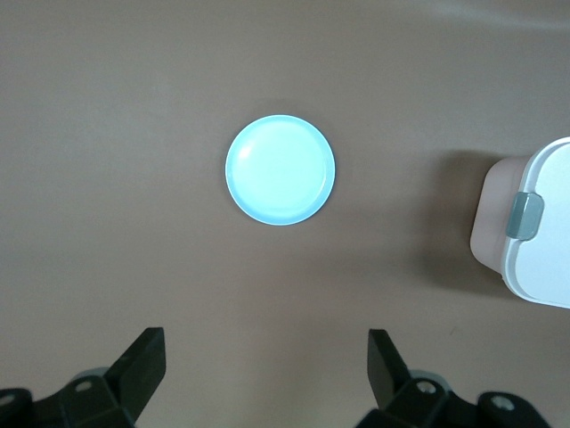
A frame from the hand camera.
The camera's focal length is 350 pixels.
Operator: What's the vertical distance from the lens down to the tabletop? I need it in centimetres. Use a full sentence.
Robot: The lens's height over the tabletop is 61 cm.
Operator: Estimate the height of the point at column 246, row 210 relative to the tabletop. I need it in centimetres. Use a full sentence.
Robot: Relative to the tabletop, the height of the point at column 246, row 210 is 2 cm.
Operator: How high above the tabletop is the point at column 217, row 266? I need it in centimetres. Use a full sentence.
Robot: Relative to the tabletop, the height of the point at column 217, row 266 is 0 cm.
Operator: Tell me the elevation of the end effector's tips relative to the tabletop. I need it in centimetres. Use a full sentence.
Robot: To bring its tips level with the tabletop, the hand must descend 46 cm.
